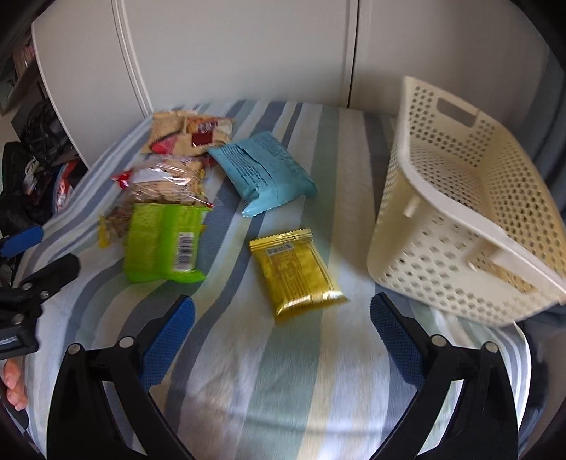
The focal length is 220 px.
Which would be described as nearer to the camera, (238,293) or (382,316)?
(382,316)

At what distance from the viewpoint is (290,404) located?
0.285ft

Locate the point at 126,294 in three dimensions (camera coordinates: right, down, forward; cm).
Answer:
(-11.9, 4.6, 12.8)

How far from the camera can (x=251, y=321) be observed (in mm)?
133

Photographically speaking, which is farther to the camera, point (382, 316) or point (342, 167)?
point (342, 167)

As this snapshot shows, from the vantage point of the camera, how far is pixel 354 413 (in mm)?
81

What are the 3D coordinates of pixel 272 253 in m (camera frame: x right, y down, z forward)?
(-0.009, 0.015, 0.172)

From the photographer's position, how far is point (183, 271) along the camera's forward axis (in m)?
0.144

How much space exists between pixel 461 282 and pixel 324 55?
1.191 feet

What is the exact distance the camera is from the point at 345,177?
235 millimetres

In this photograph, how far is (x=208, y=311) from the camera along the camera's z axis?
13.5 cm

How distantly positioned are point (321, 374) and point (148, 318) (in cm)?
11.2

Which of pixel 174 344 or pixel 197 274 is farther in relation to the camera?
pixel 197 274

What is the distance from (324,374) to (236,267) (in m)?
0.110

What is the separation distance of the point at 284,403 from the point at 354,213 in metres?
0.176

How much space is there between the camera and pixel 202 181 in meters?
0.222

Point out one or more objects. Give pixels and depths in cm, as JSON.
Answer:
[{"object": "green packet", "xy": [161, 242], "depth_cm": 14.5}, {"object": "cream basket", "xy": [460, 219], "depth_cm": 6.2}, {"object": "striped counter", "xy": [248, 389], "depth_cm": 9.2}, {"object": "blue packet", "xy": [264, 175], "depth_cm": 19.3}, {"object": "yellow packet", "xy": [295, 274], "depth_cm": 15.7}]

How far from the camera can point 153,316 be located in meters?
0.117
